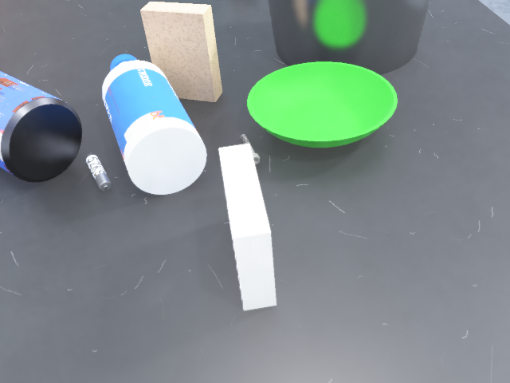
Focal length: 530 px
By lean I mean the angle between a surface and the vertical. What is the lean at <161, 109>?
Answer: 76°
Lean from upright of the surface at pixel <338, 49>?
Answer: 6°
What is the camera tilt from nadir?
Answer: 49°
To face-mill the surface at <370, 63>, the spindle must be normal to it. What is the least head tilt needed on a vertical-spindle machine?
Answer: 83°
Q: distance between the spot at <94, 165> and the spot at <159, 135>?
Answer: 9 centimetres
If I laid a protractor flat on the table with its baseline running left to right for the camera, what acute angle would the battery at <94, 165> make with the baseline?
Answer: 61°
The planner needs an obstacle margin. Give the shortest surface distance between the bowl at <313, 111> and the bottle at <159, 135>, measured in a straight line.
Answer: 5 centimetres
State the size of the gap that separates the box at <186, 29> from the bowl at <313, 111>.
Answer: 5 centimetres
